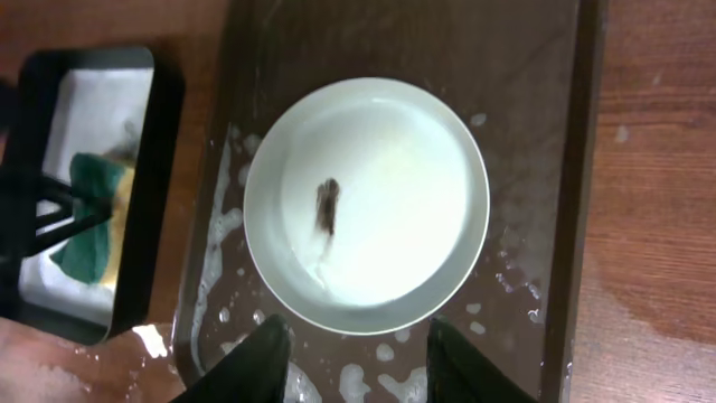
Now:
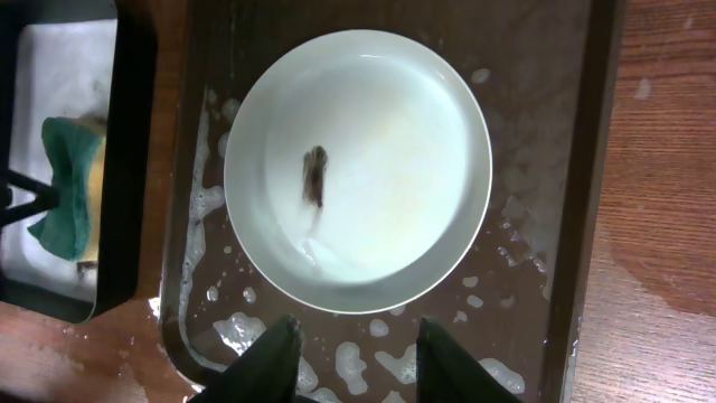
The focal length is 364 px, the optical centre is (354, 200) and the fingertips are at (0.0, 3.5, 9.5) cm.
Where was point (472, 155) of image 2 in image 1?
[471, 189]
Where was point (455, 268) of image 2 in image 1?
[457, 291]
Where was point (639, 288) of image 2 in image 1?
[627, 314]
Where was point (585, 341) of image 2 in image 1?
[579, 365]
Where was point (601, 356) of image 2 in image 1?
[594, 380]
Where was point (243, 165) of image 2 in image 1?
[261, 194]
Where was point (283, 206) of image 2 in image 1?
[297, 233]
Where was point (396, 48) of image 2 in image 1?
[403, 94]
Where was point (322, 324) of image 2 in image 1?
[330, 346]
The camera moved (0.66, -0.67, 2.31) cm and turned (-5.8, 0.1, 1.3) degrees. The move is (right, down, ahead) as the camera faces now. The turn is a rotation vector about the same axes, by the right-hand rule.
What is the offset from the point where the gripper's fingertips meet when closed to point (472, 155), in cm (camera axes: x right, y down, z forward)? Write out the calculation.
Same point in image 1: (471, 189)
Lens distortion: small
With the camera's turn undone = (471, 189) rotated by (5.8, -0.1, -1.3) degrees = (471, 149)
Disparity in y = 149 - 155 = -6 px, too small to triangulate
Estimated depth ~ 23.4 cm
Right of the camera = (x - centre x) * depth / focal length = (472 - 354) * 23.4 / 364 = 7.6 cm
Down from the camera = (y - centre y) * depth / focal length = (155 - 200) * 23.4 / 364 = -2.9 cm
From the fingertips = (right, down, depth) - fingertips = (7.6, -2.9, 23.4) - (0.0, 3.5, 9.5) = (7.6, -6.4, 13.9) cm
Would the fingertips close on that exact spot? no
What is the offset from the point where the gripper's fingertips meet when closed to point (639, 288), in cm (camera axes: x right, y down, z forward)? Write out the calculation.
Same point in image 1: (627, 314)
Lens distortion: small
With the camera's turn undone = (627, 314) rotated by (5.8, -0.1, -1.3) degrees = (621, 269)
Disparity in y = 269 - 288 = -19 px
Pixels from centre = 269 - 200 = 69 px
Depth = (focal length * move down - pixels from centre * move ahead) / disparity = (364 * (-0.67) - 69 * 2.31) / (-19) = (-243.88 - 159.39) / (-19) = -403.27 / (-19) = 21.2 cm
Right of the camera ~ 16.8 cm
Down from the camera ~ 5.2 cm
From the fingertips = (right, down, depth) - fingertips = (16.8, 5.2, 21.2) - (0.0, 3.5, 9.5) = (16.8, 1.7, 11.7) cm
Would the fingertips close on that exact spot? no
